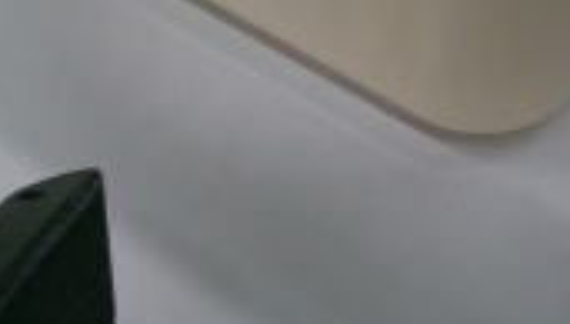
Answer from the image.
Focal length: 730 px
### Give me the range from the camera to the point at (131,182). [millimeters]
156 mm

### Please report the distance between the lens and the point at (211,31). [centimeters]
18.0 cm

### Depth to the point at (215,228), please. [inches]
5.8 in

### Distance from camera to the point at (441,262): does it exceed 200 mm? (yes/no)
no

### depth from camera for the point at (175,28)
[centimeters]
18.2 cm

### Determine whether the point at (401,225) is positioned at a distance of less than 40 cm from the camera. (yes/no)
yes

